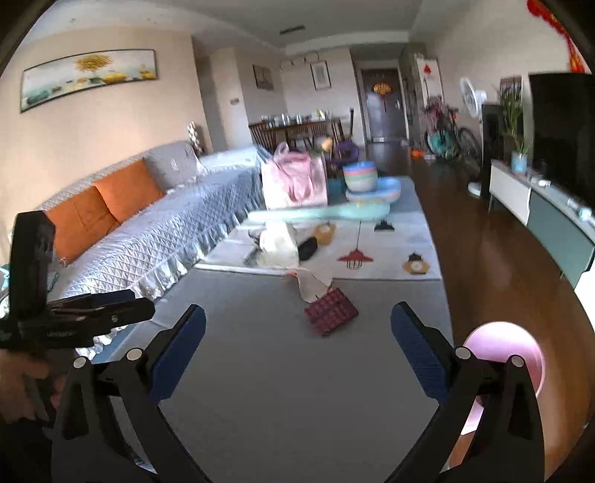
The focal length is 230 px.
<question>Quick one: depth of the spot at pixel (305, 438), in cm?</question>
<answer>19.2 centimeters</answer>
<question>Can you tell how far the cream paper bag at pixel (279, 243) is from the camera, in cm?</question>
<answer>54.8 centimeters</answer>
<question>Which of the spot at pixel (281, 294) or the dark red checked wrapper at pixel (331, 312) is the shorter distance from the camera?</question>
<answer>The dark red checked wrapper at pixel (331, 312)</answer>
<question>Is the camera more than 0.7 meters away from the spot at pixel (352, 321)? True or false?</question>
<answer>False</answer>
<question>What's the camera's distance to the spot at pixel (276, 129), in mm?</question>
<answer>3434 millimeters</answer>
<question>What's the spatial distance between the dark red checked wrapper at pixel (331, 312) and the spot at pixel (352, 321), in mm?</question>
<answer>39 millimeters</answer>
